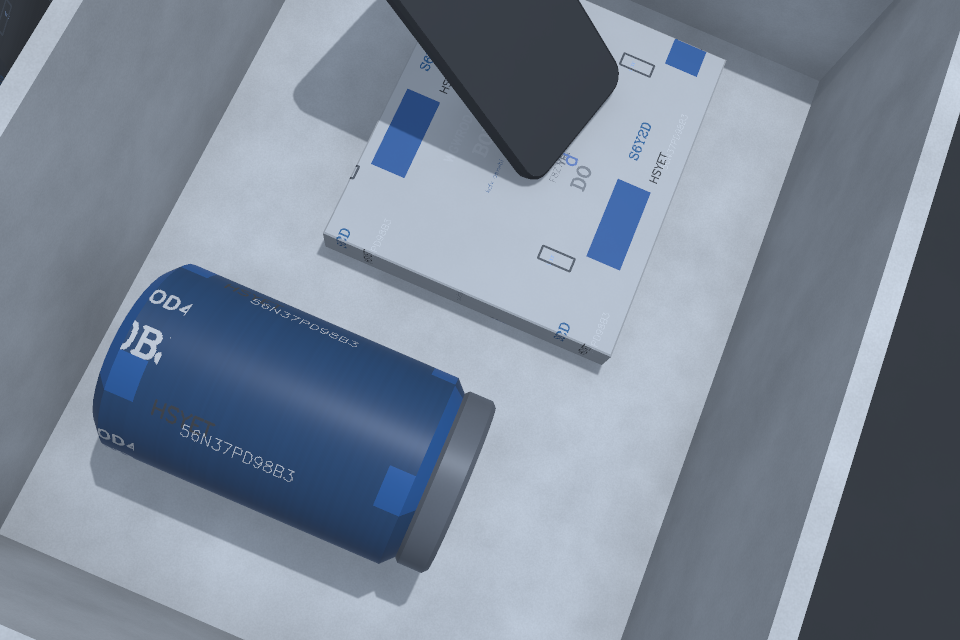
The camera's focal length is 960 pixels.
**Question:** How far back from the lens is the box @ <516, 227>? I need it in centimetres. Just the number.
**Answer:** 46.8

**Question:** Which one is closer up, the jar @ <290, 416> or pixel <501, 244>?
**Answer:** jar @ <290, 416>

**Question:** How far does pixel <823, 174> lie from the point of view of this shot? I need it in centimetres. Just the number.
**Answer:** 44.3

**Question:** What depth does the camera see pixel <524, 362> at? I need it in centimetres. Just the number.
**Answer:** 47.6

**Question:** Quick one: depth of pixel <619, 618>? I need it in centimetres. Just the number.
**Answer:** 45.1

